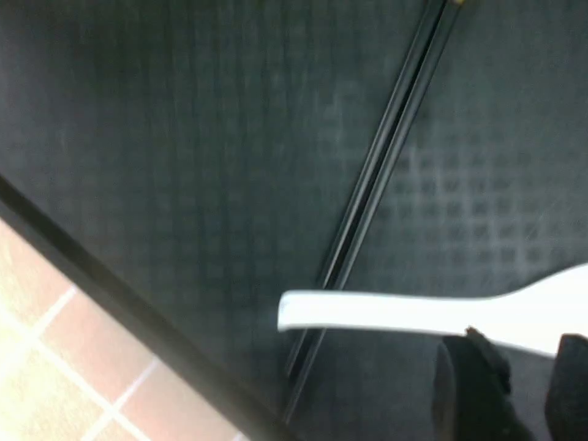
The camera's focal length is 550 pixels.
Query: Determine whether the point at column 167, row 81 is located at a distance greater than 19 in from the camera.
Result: nope
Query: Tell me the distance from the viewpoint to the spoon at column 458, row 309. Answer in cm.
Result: Maybe 23.5 cm.
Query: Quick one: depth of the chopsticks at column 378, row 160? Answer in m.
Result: 0.246 m from the camera.
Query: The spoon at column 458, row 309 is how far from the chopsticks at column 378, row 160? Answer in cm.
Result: They're about 7.3 cm apart.
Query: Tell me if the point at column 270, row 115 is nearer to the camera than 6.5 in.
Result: nope
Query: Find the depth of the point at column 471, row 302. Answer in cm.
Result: About 23.5 cm.
